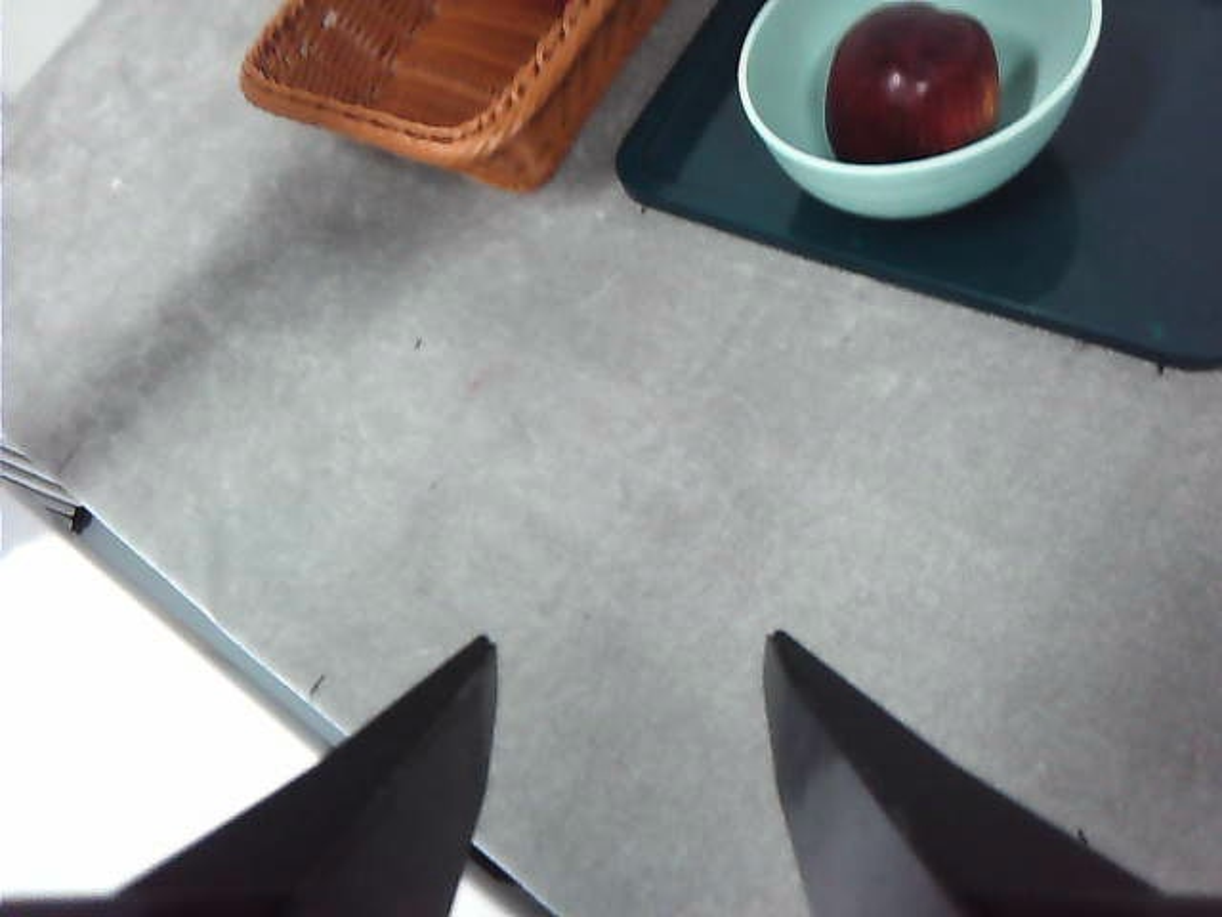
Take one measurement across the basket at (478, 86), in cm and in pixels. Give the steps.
Physical size ≈ 17.7 cm
Opposite edges: (247, 95), (600, 95)
Size in pixels = 600 − 247 = 353 px
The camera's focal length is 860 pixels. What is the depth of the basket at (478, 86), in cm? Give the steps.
Distance = focal length × physical size ÷ size in pixels = 860 × 17.7 ÷ 353 = 43.1 cm
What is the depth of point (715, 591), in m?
0.306
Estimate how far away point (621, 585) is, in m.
0.319
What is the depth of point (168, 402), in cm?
45.1
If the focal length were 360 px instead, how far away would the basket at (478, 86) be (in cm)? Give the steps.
Distance = focal length × physical size ÷ size in pixels = 360 × 17.7 ÷ 353 = 18.1 cm
